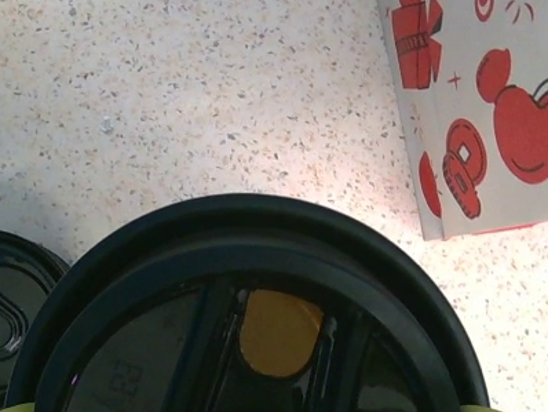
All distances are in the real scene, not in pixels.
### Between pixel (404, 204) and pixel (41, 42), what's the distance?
23.8 centimeters

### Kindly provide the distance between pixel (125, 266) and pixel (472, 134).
21.8 centimeters

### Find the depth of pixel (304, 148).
33.4 centimeters

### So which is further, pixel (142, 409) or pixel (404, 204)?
Pixel (404, 204)

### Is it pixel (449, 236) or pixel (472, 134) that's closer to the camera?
Pixel (472, 134)

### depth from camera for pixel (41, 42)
31.0 centimeters

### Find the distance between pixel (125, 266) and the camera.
9.3 centimeters

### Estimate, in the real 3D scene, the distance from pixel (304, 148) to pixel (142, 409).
26.5 centimeters

